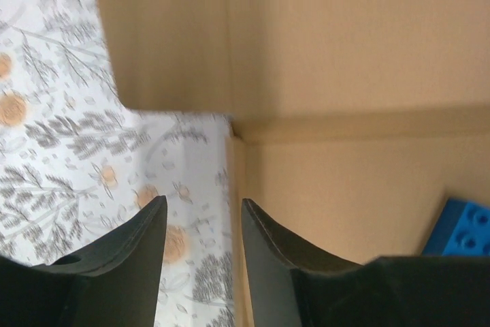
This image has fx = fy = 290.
Prompt: Should a stitched panorama frame go on the left or right edge to reveal more space on the small blue brick located at (x=463, y=235)'s side of the gripper?
Response: Right.

Prompt: Is the box located at (x=351, y=83) farther from the right or left edge of the photo?
Response: Left.

Prompt: Between the box located at (x=351, y=83) and the image centre, which has the smaller pixel x-coordinate, the object or the centre?
Response: The centre.

